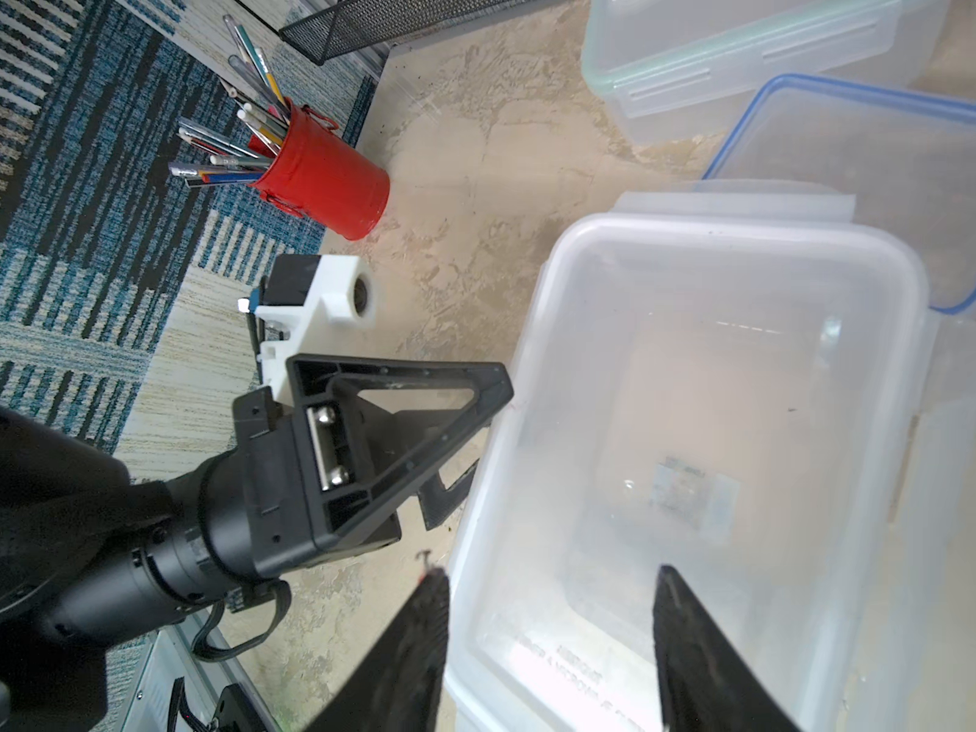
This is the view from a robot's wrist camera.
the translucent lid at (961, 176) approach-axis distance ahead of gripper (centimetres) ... 17.5
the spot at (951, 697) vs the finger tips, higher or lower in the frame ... lower
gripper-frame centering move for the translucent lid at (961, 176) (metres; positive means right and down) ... (0.216, -0.073)
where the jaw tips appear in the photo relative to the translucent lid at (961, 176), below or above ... below
